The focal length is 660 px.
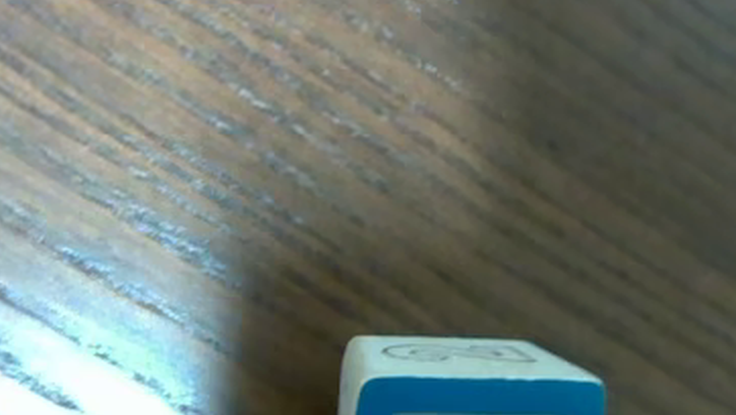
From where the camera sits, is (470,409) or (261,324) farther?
(261,324)

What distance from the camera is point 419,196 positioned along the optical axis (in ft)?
0.354

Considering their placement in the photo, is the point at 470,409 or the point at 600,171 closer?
the point at 470,409

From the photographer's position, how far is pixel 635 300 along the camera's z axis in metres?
0.109

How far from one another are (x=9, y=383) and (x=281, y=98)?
6.0 centimetres

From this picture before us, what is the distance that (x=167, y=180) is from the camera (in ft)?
0.345

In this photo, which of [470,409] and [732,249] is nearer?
[470,409]

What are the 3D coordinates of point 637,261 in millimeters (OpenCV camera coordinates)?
(46, 9, 110)

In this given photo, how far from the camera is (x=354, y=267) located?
0.348 ft

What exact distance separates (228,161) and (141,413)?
0.041m

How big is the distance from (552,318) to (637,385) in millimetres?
19

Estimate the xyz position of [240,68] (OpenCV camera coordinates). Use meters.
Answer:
(-0.020, -0.022, 0.107)

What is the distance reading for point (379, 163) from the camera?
0.353 feet

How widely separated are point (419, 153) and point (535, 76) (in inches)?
0.93

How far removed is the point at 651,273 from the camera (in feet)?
0.360

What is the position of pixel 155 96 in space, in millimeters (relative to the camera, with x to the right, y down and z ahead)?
(-33, -17, 106)

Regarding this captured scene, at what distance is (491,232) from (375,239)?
0.75 inches

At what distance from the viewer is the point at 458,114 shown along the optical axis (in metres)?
0.109

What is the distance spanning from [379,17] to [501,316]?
53mm

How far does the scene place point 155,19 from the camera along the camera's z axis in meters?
0.106

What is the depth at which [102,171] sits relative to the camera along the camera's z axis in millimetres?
105
